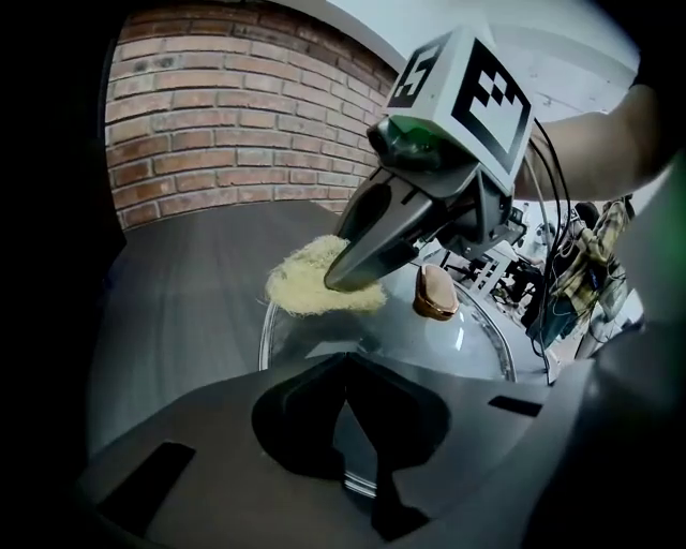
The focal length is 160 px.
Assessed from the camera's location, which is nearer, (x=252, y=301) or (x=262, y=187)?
(x=252, y=301)

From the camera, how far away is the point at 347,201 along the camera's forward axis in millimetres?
748

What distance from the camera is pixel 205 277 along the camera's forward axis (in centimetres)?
18.2

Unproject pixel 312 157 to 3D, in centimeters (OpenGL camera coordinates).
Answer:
(-11.7, 43.2, -51.9)

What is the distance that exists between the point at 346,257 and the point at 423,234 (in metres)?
0.057

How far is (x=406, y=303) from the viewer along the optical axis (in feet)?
0.681

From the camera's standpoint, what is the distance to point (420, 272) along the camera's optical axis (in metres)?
0.147

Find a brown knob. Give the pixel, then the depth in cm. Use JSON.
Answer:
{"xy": [434, 292], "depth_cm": 12.2}

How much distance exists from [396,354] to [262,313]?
0.146 metres

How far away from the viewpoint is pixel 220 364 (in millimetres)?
107

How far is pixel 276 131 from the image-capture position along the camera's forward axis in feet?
1.280

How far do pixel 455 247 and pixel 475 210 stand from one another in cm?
5.8

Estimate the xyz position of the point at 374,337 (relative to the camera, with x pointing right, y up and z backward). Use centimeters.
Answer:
(3.2, -6.7, -16.0)

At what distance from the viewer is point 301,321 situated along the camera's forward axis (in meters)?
0.161

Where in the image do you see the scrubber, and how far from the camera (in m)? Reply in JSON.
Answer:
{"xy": [316, 280], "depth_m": 0.128}

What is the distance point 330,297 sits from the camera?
123 mm

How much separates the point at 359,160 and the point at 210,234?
0.676 m

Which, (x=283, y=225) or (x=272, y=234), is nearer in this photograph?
(x=272, y=234)

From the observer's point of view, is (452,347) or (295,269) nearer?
(295,269)
